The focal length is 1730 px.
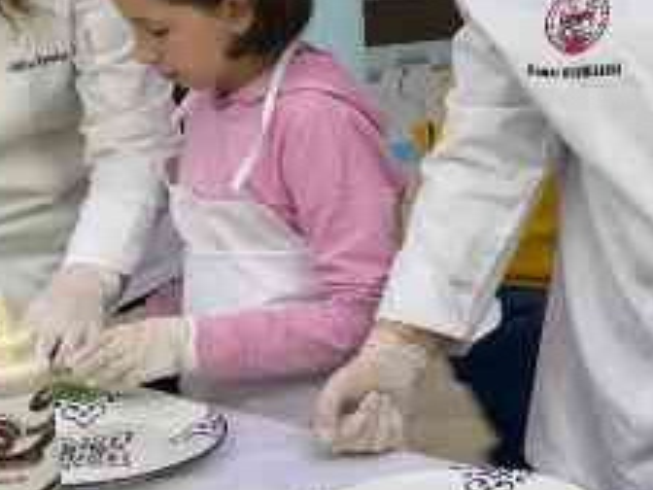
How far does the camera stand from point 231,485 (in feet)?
4.94

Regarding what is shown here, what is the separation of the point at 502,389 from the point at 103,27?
1.01 metres

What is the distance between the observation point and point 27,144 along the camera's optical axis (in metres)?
2.03

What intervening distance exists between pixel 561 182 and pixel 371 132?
0.21m

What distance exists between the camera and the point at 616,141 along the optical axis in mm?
1601

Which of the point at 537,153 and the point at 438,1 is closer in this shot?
the point at 537,153

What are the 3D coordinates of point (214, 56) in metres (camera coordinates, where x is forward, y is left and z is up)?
(1.81, 0.12, 0.19)

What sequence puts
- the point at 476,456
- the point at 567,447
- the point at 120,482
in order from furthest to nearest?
the point at 476,456, the point at 567,447, the point at 120,482

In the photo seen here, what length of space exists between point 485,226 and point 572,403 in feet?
0.71

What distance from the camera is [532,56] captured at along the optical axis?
64.4 inches

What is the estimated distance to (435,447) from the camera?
3.80 metres

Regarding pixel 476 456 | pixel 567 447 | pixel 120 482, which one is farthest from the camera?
pixel 476 456

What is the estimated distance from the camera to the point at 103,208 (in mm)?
1897

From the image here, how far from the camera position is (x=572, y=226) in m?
1.75

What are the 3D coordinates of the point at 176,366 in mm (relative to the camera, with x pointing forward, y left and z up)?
(1712, 144, -117)

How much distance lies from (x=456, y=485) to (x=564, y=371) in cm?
41

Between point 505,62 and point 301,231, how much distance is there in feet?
0.96

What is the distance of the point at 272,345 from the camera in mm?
1750

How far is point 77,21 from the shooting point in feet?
6.51

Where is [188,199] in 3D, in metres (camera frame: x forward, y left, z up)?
(1.89, 0.15, 0.05)

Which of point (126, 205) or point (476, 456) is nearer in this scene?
point (126, 205)

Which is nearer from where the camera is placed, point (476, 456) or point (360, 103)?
point (360, 103)

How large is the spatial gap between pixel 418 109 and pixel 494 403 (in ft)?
4.30
